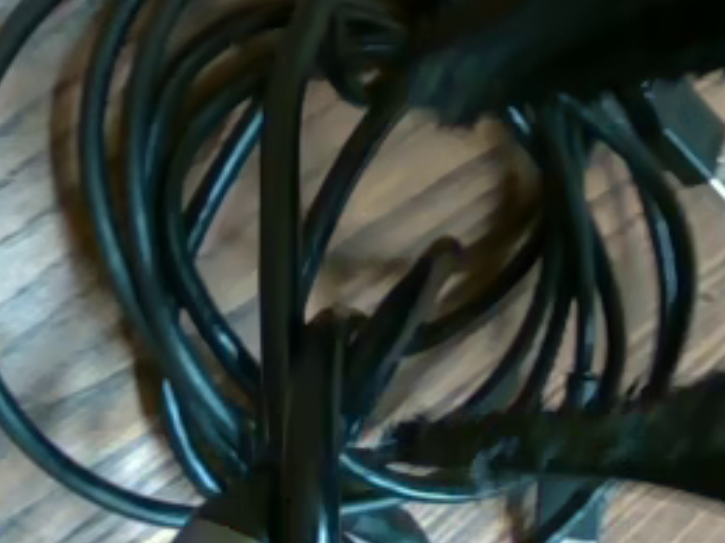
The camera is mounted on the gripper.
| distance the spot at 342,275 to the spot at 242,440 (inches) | 1.6 |
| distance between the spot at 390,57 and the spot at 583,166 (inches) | 2.2 |
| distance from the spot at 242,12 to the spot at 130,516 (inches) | 3.5 |
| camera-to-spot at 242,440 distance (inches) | 5.9 |
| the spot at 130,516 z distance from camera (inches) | 5.9 |
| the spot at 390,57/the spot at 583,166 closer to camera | spot at 390,57 |
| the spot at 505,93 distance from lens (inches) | 5.1 |
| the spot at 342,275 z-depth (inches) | 6.9 |
